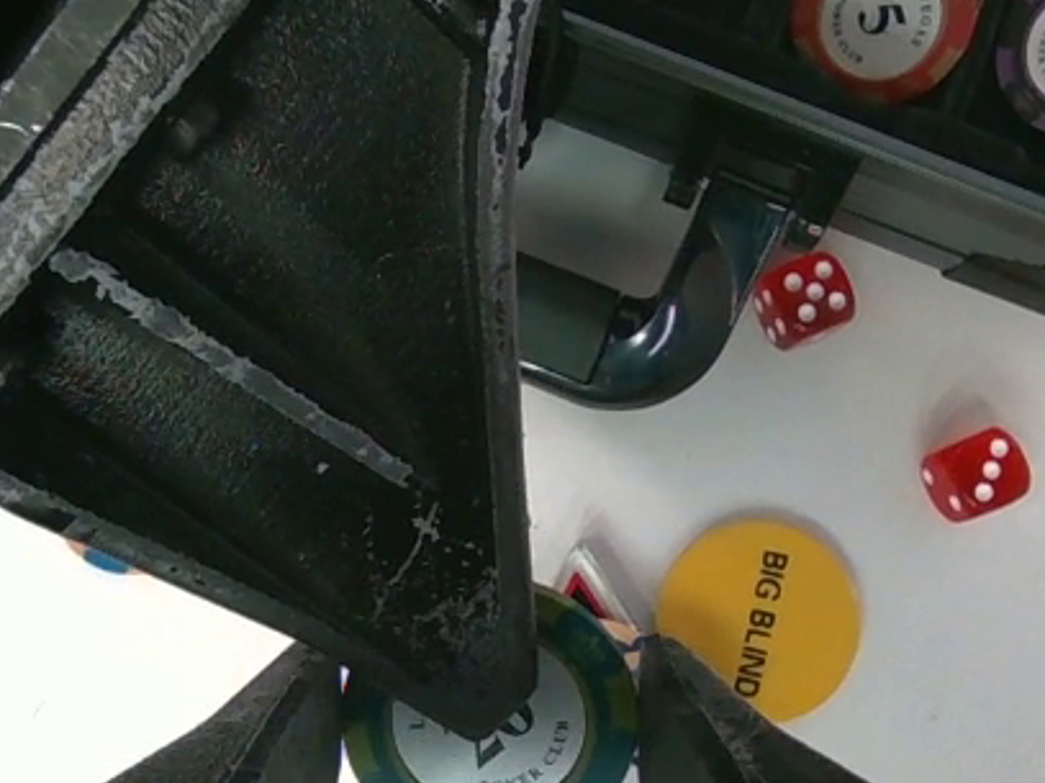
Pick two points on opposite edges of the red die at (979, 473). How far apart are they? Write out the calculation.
Actual size ≈ 2.2 cm
Edge pixels: (933, 497), (1023, 452)
Size in the image = √((1023 - 933)² + (497 - 452)²) = 101 px
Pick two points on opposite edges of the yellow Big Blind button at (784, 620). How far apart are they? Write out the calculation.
Actual size ≈ 4.7 cm
Edge pixels: (692, 546), (848, 671)
Size in the image = √((848 - 692)² + (671 - 546)²) = 200 px
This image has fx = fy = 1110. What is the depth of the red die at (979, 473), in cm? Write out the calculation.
Distance = focal length · actual size / size in the image = 1110 · 2.2 / 101 = 24.2 cm
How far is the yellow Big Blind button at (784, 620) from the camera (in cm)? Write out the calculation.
Distance = focal length · actual size / size in the image = 1110 · 4.7 / 200 = 26.1 cm
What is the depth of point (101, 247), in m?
0.10
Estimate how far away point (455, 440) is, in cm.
12.0
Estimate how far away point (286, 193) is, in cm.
10.5
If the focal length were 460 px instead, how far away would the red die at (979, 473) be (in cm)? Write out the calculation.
Distance = focal length · actual size / size in the image = 460 · 2.2 / 101 = 10.0 cm
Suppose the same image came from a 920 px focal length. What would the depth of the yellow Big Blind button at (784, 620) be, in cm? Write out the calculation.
Distance = focal length · actual size / size in the image = 920 · 4.7 / 200 = 21.6 cm
